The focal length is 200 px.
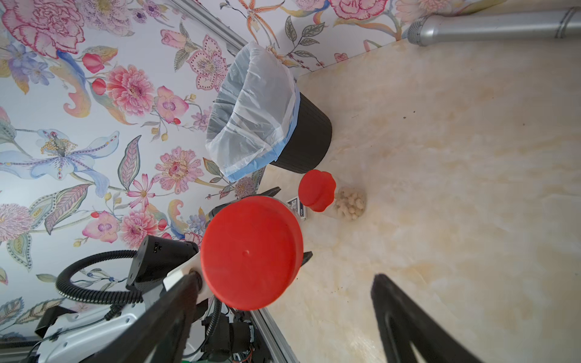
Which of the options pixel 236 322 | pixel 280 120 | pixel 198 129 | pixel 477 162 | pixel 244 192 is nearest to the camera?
pixel 477 162

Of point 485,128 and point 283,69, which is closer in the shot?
point 485,128

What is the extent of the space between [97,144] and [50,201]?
0.593ft

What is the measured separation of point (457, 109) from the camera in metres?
0.34

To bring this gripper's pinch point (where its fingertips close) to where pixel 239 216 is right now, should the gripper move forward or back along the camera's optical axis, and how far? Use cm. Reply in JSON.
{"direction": "forward", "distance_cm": 4.3}

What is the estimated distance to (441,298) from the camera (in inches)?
11.12

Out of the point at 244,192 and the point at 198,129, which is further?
the point at 244,192

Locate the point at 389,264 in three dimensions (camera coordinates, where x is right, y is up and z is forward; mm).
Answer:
(182, -145, 348)

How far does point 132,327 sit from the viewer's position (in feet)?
0.21

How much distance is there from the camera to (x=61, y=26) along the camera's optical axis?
512mm

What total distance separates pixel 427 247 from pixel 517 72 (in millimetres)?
267

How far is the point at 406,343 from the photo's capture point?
7.8 centimetres

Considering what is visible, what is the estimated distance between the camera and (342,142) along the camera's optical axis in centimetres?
52.2

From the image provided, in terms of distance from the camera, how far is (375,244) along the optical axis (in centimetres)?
37.9

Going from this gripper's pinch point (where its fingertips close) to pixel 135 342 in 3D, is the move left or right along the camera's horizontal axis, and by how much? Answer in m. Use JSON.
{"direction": "left", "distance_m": 0.044}

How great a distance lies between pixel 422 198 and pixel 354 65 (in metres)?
0.40

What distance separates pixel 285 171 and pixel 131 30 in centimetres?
59.2

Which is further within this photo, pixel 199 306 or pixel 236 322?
pixel 236 322

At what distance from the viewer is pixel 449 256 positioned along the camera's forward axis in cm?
29.0

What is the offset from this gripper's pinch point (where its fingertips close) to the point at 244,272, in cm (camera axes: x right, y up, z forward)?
(-2.6, -0.7, 3.3)

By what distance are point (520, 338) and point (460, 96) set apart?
31.3 cm

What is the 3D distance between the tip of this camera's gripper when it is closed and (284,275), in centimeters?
3.2

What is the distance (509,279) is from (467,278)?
0.129 ft

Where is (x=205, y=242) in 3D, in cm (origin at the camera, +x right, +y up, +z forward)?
(-5.2, -4.3, 13.6)

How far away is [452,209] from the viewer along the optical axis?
302 mm

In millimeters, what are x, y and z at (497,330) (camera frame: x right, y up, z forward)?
(249, -170, 236)

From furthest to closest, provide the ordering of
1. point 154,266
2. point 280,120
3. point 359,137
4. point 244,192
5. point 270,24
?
point 244,192
point 270,24
point 359,137
point 280,120
point 154,266
